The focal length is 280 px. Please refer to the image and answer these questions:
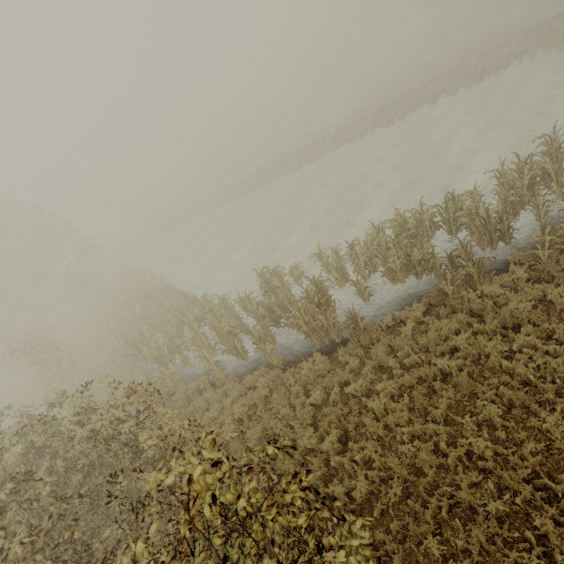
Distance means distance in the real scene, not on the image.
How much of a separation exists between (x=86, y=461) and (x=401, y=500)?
292 inches

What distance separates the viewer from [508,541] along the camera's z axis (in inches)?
182

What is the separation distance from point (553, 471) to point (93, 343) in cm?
2437

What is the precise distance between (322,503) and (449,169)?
60.6ft

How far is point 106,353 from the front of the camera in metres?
18.4

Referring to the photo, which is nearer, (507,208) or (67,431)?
(67,431)

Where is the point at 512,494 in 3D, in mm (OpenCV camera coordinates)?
(3882, 3585, 4750)

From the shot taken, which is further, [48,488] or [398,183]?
[398,183]

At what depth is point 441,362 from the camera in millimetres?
6926

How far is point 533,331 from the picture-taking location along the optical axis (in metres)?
6.66

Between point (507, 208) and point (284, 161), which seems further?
point (284, 161)

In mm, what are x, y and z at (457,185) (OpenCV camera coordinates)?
(9089, -4988, 14578)

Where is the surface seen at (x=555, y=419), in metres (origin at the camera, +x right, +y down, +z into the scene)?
(5.01, 2.52, 5.16)

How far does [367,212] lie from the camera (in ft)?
56.7

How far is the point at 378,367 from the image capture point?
27.0ft

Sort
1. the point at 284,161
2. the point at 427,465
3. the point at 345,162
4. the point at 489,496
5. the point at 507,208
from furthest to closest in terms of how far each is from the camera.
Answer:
the point at 284,161, the point at 345,162, the point at 507,208, the point at 427,465, the point at 489,496

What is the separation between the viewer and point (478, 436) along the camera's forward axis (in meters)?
5.84

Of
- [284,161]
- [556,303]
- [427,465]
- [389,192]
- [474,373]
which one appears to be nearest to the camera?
[427,465]

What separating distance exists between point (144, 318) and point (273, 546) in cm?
1633

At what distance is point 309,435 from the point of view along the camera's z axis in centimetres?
749
